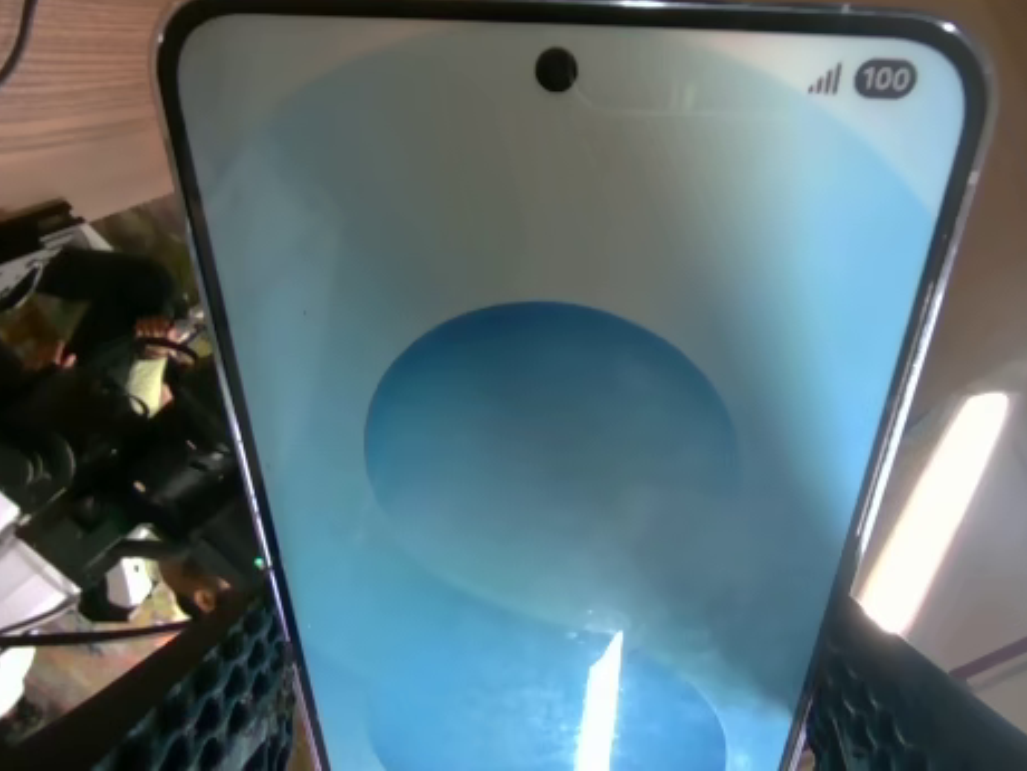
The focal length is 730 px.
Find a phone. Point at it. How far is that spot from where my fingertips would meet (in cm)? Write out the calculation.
Where the fingertips would meet: at (568, 626), depth ≈ 9.5 cm
Phone: at (577, 213), depth ≈ 6.6 cm
Ahead = object depth - fingertip depth = 6.6 - 9.5 = -2.9 cm
Right of the fingertips ≈ 0.1 cm
Down from the fingertips ≈ -4.8 cm
Distance = √(ahead² + right² + down²) = √((-2.9)² + 0.1² + (-4.8)²) = 5.6 cm
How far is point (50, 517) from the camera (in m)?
0.441
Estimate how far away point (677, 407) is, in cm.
7.5
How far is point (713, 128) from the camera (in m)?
0.063
